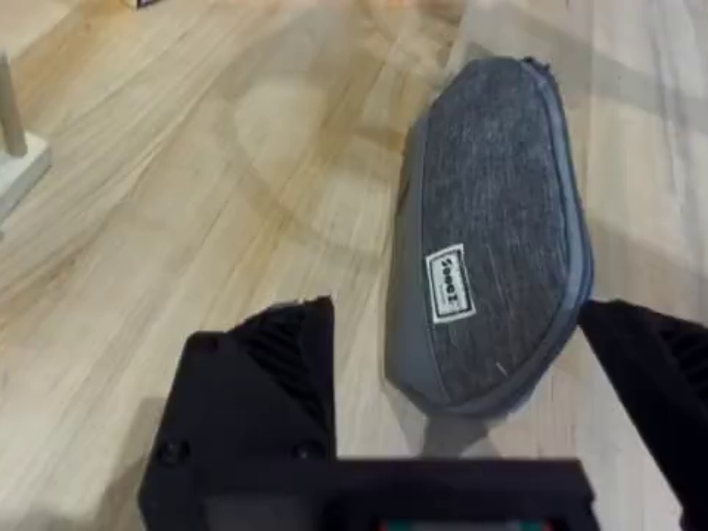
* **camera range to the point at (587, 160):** 443 millimetres
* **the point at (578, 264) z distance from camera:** 219 millimetres
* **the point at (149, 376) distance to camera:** 230 millimetres
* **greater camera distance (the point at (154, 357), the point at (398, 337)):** The point at (398, 337)
